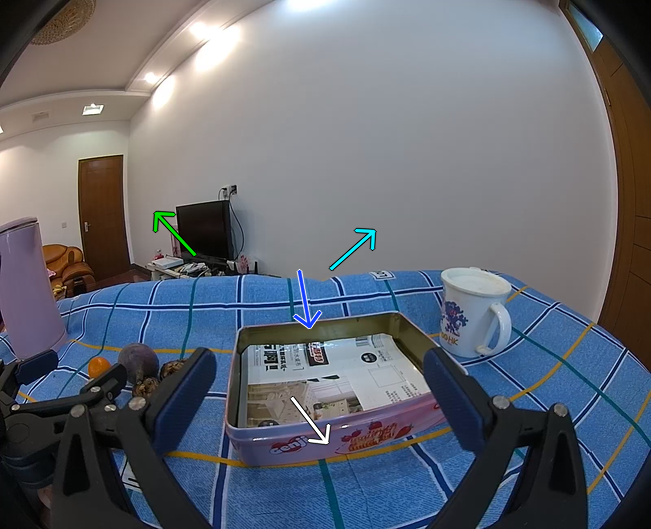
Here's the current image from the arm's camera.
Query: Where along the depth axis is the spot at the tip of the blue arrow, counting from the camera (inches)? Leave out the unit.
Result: 11.5
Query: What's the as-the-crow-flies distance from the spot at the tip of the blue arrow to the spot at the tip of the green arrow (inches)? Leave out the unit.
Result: 125.8
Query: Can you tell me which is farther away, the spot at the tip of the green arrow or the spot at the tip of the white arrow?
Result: spot at the tip of the green arrow
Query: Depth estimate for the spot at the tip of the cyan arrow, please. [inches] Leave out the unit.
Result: 50.1
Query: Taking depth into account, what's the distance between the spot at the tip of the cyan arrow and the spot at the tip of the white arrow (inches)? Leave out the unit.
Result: 47.7
